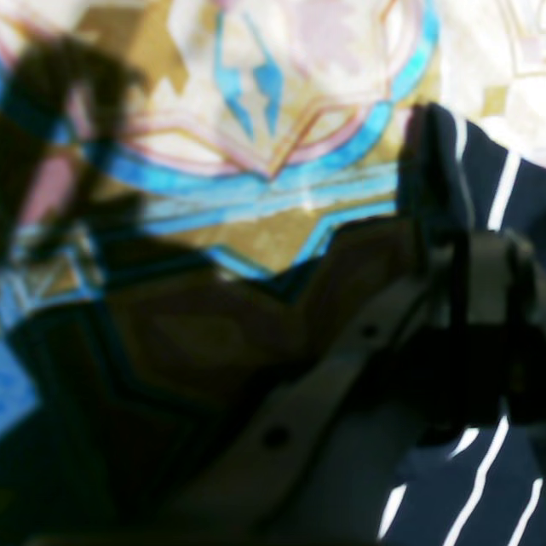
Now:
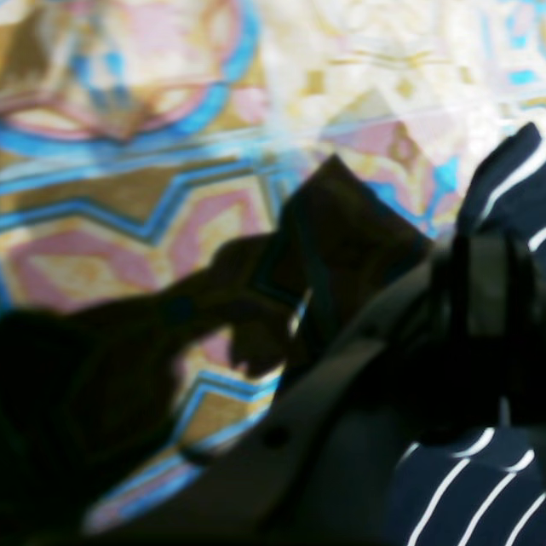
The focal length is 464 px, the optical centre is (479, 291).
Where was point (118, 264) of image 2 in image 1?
[250, 325]
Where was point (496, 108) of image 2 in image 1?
out of view
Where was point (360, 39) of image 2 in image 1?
out of view
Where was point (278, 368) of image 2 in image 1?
hidden
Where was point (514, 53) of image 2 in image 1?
out of view
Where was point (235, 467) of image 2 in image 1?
on the gripper
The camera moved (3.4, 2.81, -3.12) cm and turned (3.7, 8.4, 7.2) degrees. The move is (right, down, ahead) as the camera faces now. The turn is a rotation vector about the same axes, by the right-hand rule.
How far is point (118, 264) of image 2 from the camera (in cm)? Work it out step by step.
Same point in image 1: (250, 325)
Lens distortion: small
Corrected for the turn = (250, 325) rotated by (-3.7, -8.4, -7.2) degrees = (164, 396)
Disparity in y = 396 - 264 = 132 px
Pixels from centre = 396 - 291 = 105 px
Depth = (focal length * move down - pixels from centre * move ahead) / disparity = (464 * 2.81 - 105 * (-3.12)) / 132 = (1303.84 - (-327.6)) / 132 = 1631.44 / 132 = 12.4 cm
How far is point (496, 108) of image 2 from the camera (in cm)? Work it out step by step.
Same point in image 1: out of view, so can't triangulate
Depth ≈ 19.8 cm
